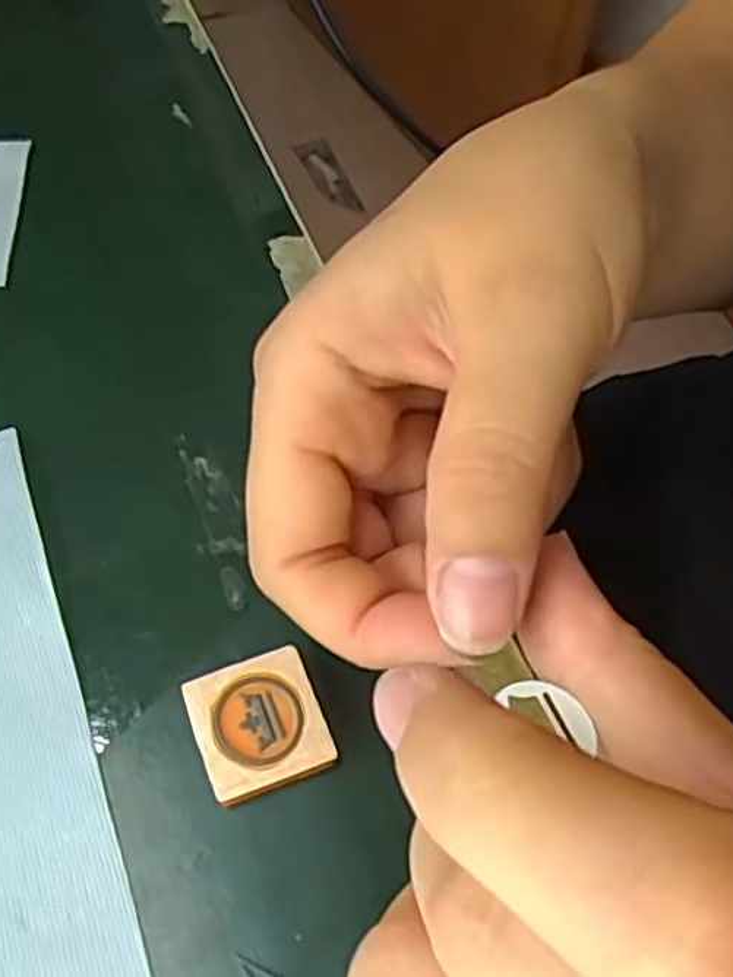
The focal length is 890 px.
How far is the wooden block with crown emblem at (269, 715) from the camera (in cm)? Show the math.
Endpoints: (233, 663), (281, 785)
Physical span ≈ 3.1 cm
Apparent span = √((281 - 233)² + (785 - 663)²) = 131 px
Distance from the camera = focal length · physical span / apparent span = 890 · 3.1 / 131 = 21.1 cm
